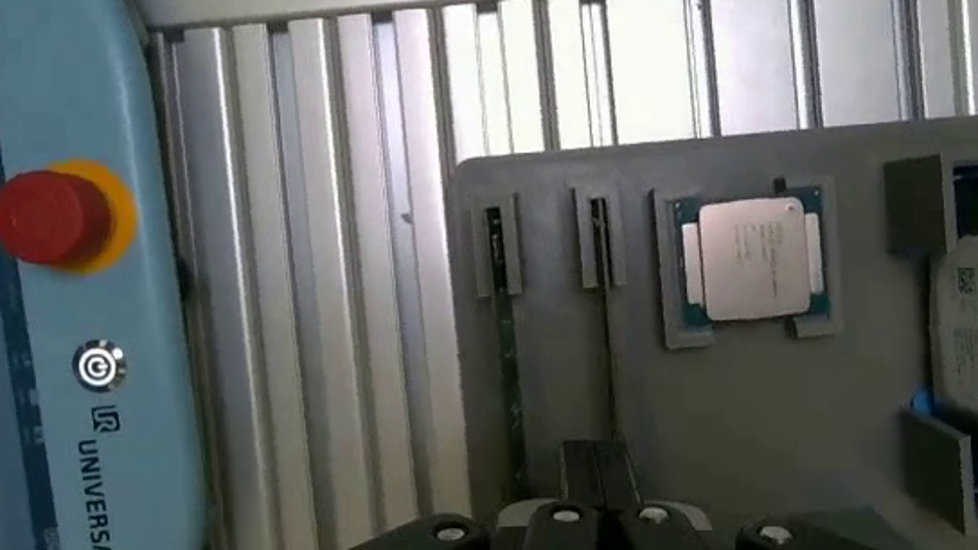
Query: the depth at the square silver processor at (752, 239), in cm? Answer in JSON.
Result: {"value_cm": 25}
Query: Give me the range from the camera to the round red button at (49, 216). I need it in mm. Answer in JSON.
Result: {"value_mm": 210}
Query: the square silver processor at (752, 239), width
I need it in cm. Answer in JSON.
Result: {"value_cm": 4}
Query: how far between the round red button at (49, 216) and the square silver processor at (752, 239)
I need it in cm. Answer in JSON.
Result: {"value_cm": 23}
